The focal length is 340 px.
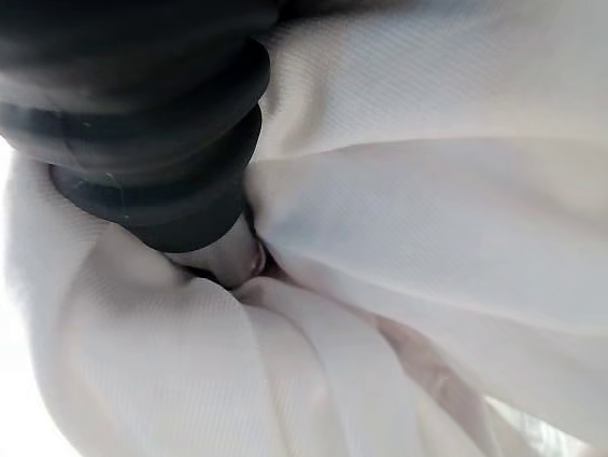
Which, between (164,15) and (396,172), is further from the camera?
(396,172)

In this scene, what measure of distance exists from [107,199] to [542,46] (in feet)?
0.272

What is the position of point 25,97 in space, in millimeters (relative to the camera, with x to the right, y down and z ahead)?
(-46, -21, 54)

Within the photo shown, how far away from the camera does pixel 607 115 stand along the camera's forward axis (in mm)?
66

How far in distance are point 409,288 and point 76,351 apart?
0.069 metres

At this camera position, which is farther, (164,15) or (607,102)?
(607,102)

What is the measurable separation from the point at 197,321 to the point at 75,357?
23 mm

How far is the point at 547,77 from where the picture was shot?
64mm

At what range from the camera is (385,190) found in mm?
71

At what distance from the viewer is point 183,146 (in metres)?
0.060

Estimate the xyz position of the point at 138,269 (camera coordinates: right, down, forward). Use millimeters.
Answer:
(-35, 9, 69)

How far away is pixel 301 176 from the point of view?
0.076m

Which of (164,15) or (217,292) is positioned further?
(217,292)

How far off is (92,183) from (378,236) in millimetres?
58

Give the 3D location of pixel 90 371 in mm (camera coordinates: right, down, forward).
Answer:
(-41, 27, 62)

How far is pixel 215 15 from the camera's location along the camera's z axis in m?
0.048

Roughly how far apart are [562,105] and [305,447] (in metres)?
0.083

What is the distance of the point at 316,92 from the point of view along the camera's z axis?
0.063 meters

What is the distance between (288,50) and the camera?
0.061 m

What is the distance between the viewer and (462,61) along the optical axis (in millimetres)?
62

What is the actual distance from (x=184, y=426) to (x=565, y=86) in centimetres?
9.4
